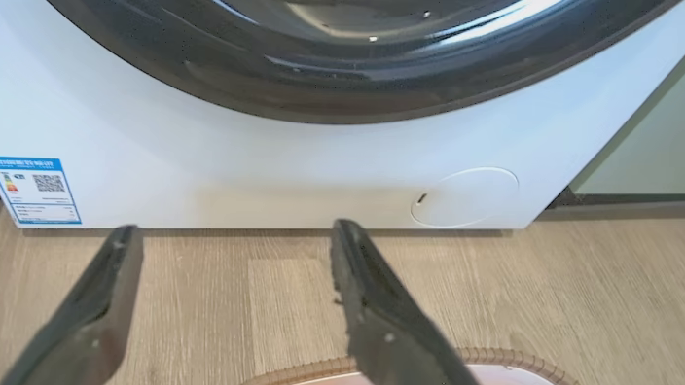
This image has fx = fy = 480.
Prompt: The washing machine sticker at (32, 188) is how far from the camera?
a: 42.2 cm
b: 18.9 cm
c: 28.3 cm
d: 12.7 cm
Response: a: 42.2 cm

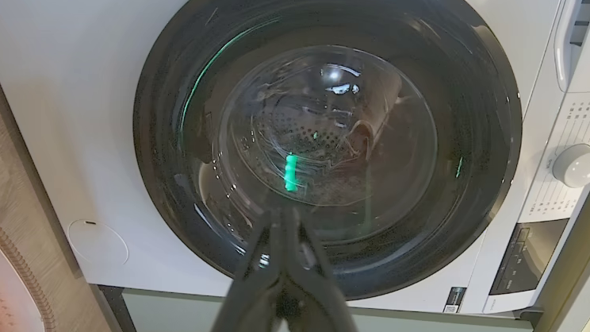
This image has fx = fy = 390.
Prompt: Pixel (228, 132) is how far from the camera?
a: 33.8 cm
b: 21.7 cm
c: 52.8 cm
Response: c: 52.8 cm

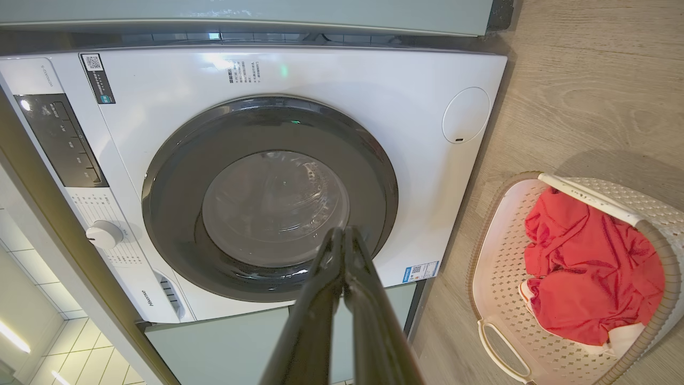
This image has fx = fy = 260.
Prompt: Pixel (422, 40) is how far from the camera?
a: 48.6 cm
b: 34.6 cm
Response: a: 48.6 cm

